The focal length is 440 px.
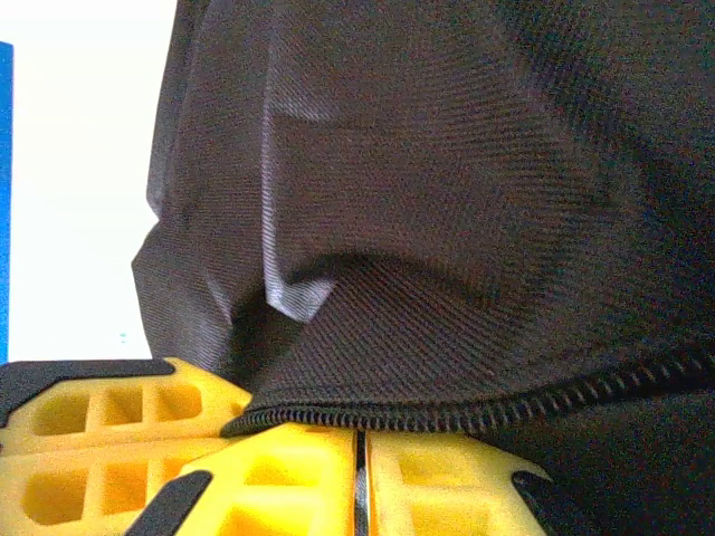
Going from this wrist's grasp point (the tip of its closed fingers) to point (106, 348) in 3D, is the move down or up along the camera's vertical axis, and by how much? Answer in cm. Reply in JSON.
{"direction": "down", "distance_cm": 8.1}

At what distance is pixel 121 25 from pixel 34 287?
361 millimetres

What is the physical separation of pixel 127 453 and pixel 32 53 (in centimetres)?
62.6

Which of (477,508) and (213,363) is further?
(213,363)

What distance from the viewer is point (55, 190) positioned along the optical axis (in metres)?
0.555

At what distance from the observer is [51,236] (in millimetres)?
559

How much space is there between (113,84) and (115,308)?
0.999 feet

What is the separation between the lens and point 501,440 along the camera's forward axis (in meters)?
0.071

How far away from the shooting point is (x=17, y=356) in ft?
1.824

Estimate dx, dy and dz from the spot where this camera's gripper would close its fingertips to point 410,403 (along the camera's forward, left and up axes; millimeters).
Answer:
(-22, -8, 11)

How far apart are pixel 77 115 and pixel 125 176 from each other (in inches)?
3.60

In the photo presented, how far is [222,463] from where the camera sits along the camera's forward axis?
0.216 ft

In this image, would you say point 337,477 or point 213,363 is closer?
point 337,477

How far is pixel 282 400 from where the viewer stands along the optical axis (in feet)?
0.284

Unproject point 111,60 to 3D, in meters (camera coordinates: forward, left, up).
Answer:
(0.571, 0.321, 0.272)

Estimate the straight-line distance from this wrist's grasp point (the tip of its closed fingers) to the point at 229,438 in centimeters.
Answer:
3.1

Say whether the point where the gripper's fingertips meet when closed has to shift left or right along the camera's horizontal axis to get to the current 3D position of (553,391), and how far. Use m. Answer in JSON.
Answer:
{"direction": "right", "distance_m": 0.027}

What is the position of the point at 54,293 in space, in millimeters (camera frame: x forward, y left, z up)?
(570, 395, -33)

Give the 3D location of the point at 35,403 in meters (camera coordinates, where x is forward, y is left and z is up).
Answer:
(0.095, 0.070, -0.030)

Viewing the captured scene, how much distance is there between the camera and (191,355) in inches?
6.40

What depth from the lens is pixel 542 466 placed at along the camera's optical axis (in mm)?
69

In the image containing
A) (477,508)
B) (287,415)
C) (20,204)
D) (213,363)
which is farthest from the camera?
(20,204)

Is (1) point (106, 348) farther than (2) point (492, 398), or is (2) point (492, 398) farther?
(1) point (106, 348)

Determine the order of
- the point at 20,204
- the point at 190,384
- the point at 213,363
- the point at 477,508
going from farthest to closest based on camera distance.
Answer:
the point at 20,204 > the point at 213,363 > the point at 190,384 > the point at 477,508

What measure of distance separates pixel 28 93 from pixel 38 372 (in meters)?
0.580

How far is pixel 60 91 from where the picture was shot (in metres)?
0.544
